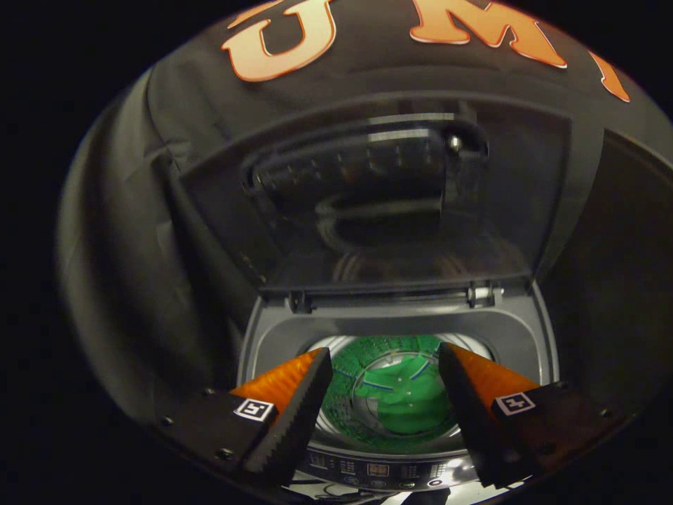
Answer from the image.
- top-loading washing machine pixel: (525, 330)
